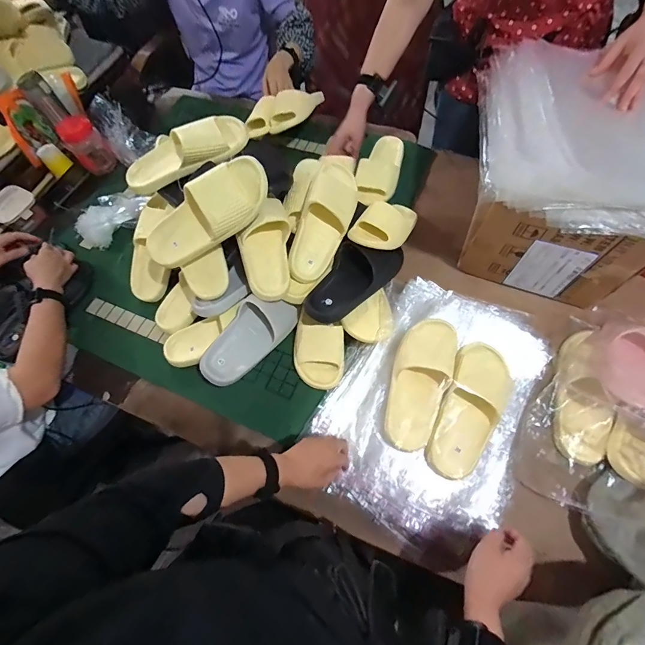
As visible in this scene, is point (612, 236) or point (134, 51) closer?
point (612, 236)

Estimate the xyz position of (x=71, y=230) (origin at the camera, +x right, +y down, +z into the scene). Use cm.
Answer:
(-61.7, -22.6, 86.5)

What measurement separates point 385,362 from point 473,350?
6.40 inches

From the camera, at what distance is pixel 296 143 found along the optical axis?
98.3cm

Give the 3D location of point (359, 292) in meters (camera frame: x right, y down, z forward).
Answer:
(0.074, -0.059, 0.698)

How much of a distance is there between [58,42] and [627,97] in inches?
56.46

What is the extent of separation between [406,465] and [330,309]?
12.44 inches

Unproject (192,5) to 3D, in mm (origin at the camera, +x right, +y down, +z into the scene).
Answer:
(-379, -922, 1026)

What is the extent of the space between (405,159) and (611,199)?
499 millimetres

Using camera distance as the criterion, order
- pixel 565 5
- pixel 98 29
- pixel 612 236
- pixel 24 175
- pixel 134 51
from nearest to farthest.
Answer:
1. pixel 612 236
2. pixel 565 5
3. pixel 24 175
4. pixel 98 29
5. pixel 134 51

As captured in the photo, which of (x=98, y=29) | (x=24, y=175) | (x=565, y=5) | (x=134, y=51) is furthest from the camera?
(x=134, y=51)

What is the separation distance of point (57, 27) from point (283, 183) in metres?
0.986

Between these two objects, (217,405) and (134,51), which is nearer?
(217,405)

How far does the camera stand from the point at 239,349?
0.686m

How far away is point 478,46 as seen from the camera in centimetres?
81.6

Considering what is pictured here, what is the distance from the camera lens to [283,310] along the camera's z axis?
2.422ft

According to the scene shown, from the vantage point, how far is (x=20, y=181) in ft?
3.064

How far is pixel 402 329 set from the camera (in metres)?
0.710

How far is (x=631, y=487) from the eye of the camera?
0.571 m

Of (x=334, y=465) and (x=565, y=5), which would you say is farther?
(x=565, y=5)

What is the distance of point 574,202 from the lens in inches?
21.54

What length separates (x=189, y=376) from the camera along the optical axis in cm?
73.1

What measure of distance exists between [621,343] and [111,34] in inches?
61.42
